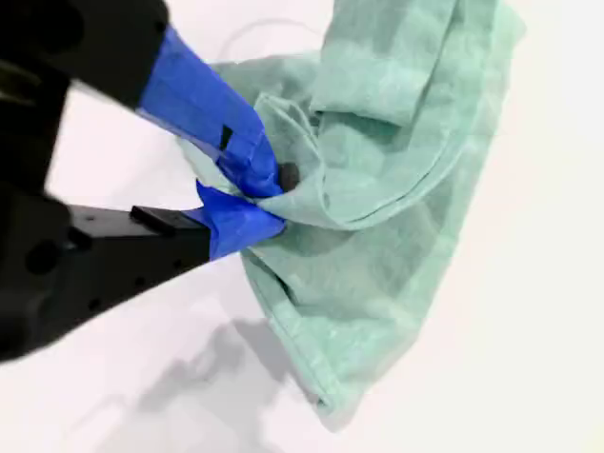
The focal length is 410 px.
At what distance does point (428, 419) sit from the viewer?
17.2 centimetres

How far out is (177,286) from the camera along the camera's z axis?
0.227 m

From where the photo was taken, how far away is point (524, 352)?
17.1 centimetres

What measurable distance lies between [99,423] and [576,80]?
0.997ft

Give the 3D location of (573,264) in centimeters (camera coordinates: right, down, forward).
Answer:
(11.9, 1.8, 17.8)

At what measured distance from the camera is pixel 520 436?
0.162m

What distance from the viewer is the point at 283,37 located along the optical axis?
0.919 feet

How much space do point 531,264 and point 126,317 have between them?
0.205 m

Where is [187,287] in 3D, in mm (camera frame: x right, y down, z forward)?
(-61, 36, 225)

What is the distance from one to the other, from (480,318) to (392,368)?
0.046 metres

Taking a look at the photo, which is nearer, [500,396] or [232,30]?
[500,396]

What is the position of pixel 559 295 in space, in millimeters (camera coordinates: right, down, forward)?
(111, 33, 175)

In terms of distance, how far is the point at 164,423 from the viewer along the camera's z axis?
206 millimetres

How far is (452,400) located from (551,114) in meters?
0.157

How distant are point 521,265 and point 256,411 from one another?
0.460 feet

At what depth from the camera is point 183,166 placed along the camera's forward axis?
0.867ft

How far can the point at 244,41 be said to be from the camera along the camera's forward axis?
29.1 cm

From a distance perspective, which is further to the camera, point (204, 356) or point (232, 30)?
point (232, 30)

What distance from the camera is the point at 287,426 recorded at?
0.613 ft

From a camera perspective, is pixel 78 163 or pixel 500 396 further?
pixel 78 163
